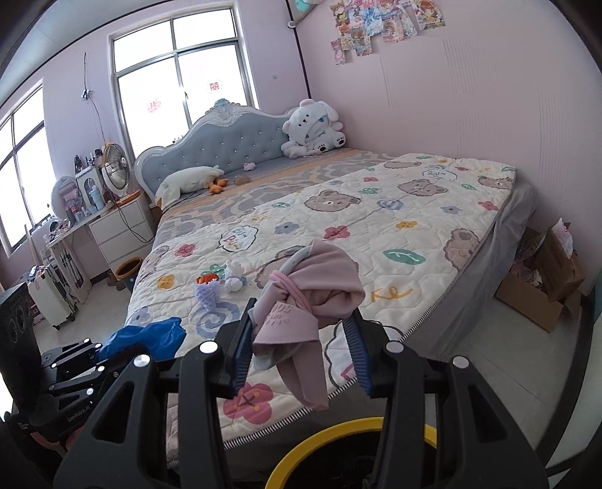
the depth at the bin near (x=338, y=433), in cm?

24.0 centimetres

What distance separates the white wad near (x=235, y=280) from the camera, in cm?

50.6 centimetres

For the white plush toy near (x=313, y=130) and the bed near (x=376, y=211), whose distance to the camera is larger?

the white plush toy

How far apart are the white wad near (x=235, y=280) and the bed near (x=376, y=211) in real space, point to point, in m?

0.523 metres

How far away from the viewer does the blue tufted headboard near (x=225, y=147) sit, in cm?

205.8 centimetres

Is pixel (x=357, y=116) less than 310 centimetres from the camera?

yep

